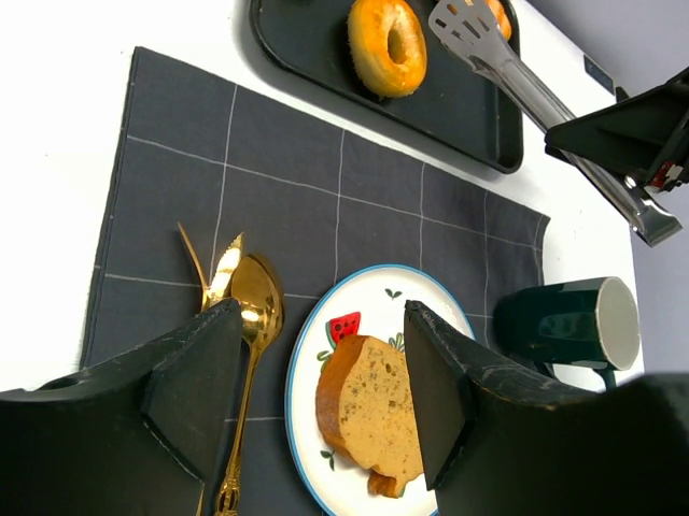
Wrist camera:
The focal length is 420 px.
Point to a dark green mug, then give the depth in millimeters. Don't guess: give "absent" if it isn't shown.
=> x=566, y=319, 382mm
